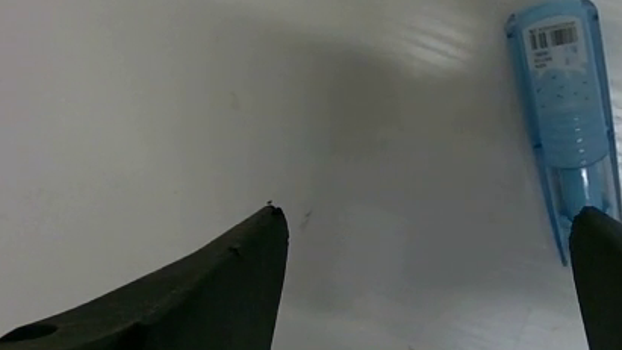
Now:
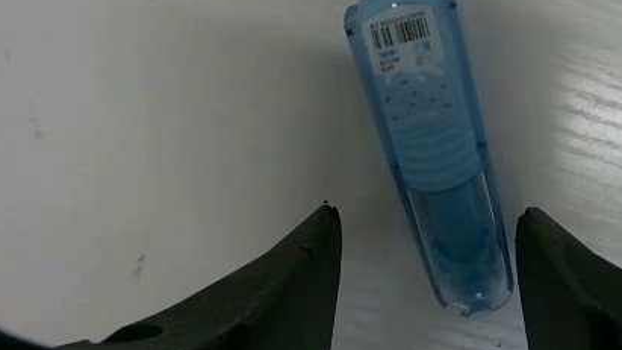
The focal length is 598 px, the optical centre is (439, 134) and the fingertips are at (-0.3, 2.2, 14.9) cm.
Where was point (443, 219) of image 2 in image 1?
[571, 192]
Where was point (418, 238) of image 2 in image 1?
[550, 207]
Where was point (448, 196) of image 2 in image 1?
[578, 172]
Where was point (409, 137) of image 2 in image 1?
[553, 122]
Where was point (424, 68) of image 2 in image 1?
[570, 67]
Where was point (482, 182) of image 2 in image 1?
[607, 163]
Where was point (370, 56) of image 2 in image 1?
[526, 55]
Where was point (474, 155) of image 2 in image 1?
[604, 140]
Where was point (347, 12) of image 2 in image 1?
[509, 19]
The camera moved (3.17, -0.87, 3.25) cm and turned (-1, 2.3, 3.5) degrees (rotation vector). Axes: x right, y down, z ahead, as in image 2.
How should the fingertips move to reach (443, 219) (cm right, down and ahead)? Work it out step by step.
In image 1: (571, 192)
Lens distortion: small
Corrected for the turn = (571, 192) rotated by (1, -2.3, -3.5) degrees = (549, 174)
Shift in x = 549 − 443 = 106 px
Pixels from centre = 549 − 439 = 110 px
Depth = (focal length × move right − pixels from centre × move ahead) ÷ shift = (598 × 3.17 − 110 × 3.25) ÷ 106 = (1895.66 − 357.5) ÷ 106 = 1538.16 ÷ 106 = 14.5 cm
Right of the camera = (x − centre x) × depth ÷ focal length = (443 − 439) × 14.5 ÷ 598 = 0.1 cm
Down from the camera = (y − centre y) × depth ÷ focal length = (219 − 134) × 14.5 ÷ 598 = 2.1 cm
From the fingertips = (right, down, depth) − fingertips = (0.1, 2.1, 14.5) − (-0.3, 2.2, 14.9) = (0.4, -0.1, -0.4) cm
If I closed now, would that point be between the fingertips? yes
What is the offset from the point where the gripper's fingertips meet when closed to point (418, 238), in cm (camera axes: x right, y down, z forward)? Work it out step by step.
In image 1: (550, 207)
Lens distortion: small
Corrected for the turn = (550, 207) rotated by (1, -2.3, -3.5) degrees = (529, 190)
Shift in x = 529 − 418 = 111 px
Pixels from centre = 529 − 439 = 90 px
Depth = (focal length × move right − pixels from centre × move ahead) ÷ shift = (598 × 3.17 − 90 × 3.25) ÷ 111 = (1895.66 − 292.5) ÷ 111 = 1603.16 ÷ 111 = 14.4 cm
Right of the camera = (x − centre x) × depth ÷ focal length = (418 − 439) × 14.4 ÷ 598 = -0.5 cm
Down from the camera = (y − centre y) × depth ÷ focal length = (238 − 134) × 14.4 ÷ 598 = 2.5 cm
From the fingertips = (right, down, depth) − fingertips = (-0.5, 2.5, 14.4) − (-0.3, 2.2, 14.9) = (-0.2, 0.3, -0.5) cm
If I closed now, would that point be between the fingertips? yes
